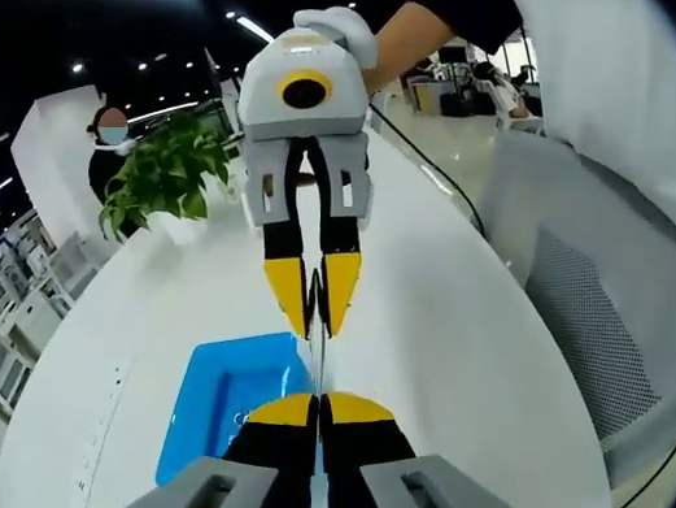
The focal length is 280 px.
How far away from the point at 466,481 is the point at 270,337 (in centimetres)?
22.8

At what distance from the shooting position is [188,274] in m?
0.511

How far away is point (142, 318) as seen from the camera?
42.2 cm

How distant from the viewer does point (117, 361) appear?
1.098 ft

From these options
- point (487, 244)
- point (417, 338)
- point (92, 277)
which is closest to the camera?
point (417, 338)

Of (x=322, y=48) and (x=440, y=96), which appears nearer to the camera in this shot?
(x=322, y=48)

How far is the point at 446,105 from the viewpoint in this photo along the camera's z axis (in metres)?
4.458

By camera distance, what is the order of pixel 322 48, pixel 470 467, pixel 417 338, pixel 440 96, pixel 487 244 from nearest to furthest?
pixel 322 48 < pixel 470 467 < pixel 417 338 < pixel 487 244 < pixel 440 96

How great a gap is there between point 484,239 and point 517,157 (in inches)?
5.17

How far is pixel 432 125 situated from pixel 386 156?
446.0 cm

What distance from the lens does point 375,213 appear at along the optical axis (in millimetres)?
503

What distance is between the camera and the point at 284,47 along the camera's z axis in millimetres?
106

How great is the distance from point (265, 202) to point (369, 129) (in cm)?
121.7

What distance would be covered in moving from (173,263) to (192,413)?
0.479 metres

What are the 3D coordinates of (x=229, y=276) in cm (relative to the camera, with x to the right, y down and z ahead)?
(-19.4, 3.8, 46.1)

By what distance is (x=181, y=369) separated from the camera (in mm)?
300

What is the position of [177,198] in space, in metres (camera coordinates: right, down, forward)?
(-0.363, -0.133, 0.538)

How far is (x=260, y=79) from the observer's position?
0.112 metres

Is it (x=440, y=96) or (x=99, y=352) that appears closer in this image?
(x=99, y=352)

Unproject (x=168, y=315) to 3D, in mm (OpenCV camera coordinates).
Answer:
(-302, 106, 412)

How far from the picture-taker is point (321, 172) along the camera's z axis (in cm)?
17.2

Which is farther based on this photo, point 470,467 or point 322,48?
point 470,467

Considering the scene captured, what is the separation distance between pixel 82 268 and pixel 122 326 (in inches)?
87.10
